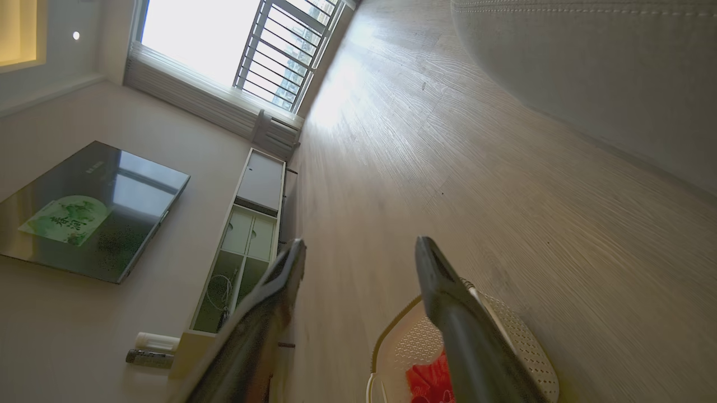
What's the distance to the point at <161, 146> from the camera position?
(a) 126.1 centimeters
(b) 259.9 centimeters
(b) 259.9 centimeters
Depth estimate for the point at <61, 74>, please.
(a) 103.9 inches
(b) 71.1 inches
(a) 103.9 inches
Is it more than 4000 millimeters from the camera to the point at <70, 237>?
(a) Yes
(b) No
(b) No
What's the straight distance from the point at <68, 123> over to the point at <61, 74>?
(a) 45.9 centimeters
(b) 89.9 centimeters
(b) 89.9 centimeters
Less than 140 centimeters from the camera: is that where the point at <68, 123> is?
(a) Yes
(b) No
(b) No
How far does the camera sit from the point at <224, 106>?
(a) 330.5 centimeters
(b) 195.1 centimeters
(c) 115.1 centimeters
(a) 330.5 centimeters
